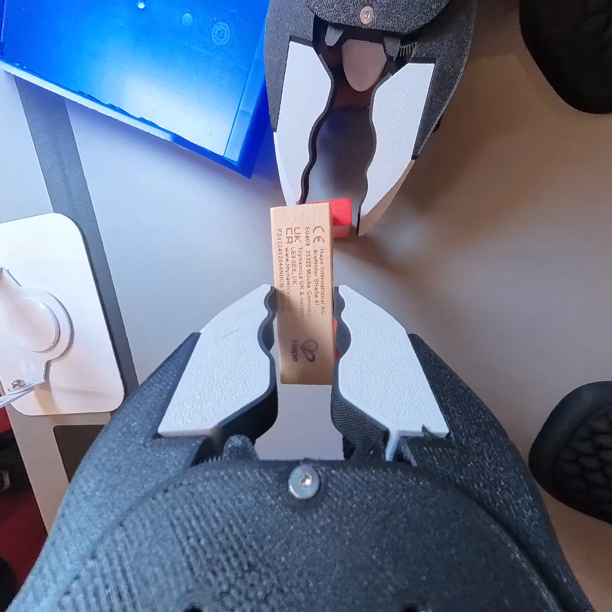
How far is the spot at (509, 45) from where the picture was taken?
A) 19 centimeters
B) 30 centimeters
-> A)
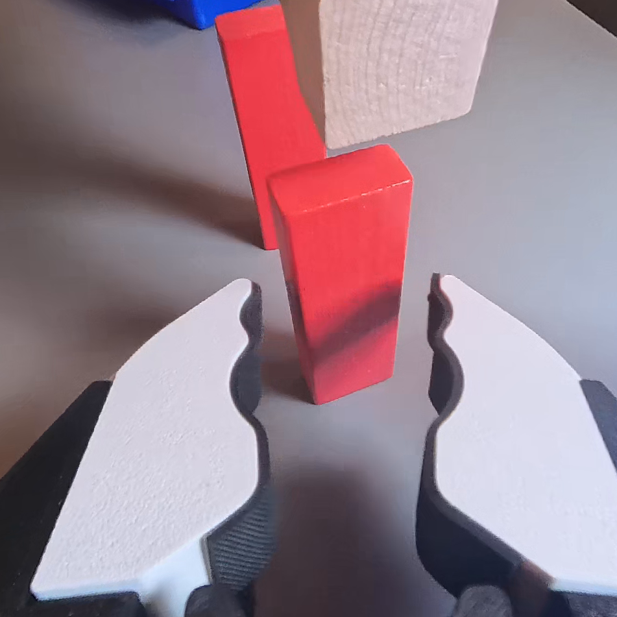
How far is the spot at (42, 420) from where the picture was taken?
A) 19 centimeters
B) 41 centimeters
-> A)
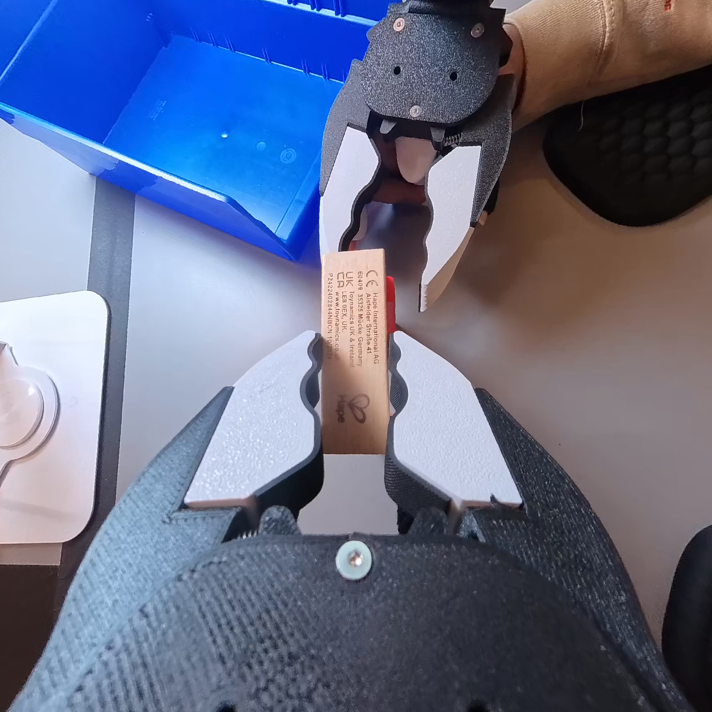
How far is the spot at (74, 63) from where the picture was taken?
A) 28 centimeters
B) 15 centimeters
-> A)
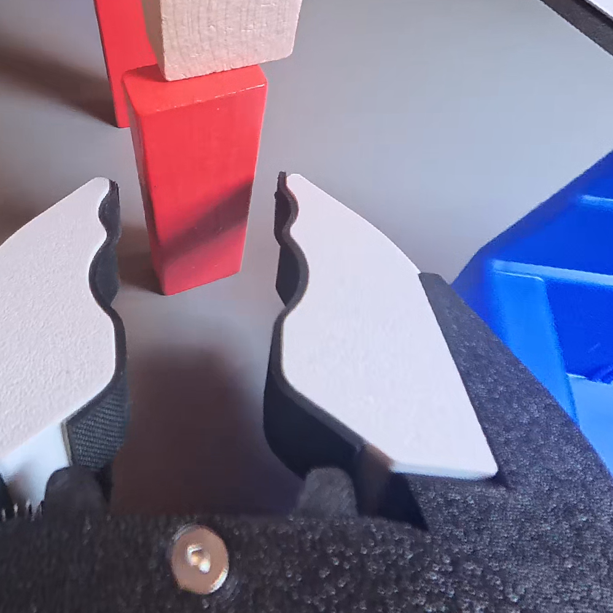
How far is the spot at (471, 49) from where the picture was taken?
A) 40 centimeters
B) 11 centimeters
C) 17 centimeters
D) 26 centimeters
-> D)
